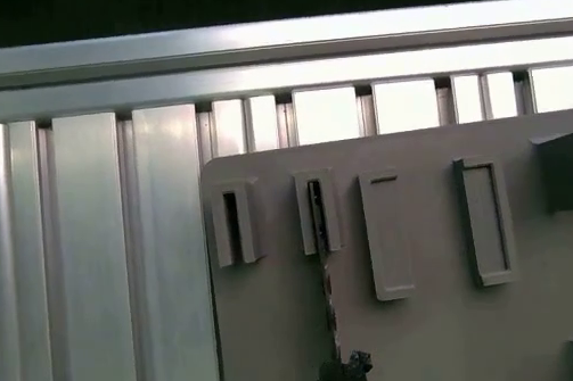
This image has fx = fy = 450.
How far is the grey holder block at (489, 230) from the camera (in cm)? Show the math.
Physical span: about 5.6 cm
Edges: (477, 158), (498, 283)
Span in the image = sqrt((498 - 477)^2 + (283 - 158)^2) = 127 px
Depth = focal length * physical span / span in the image = 450 * 5.6 / 127 = 19.8 cm
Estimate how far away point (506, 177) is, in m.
0.21
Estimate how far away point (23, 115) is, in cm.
21.9
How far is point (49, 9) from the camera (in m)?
1.04
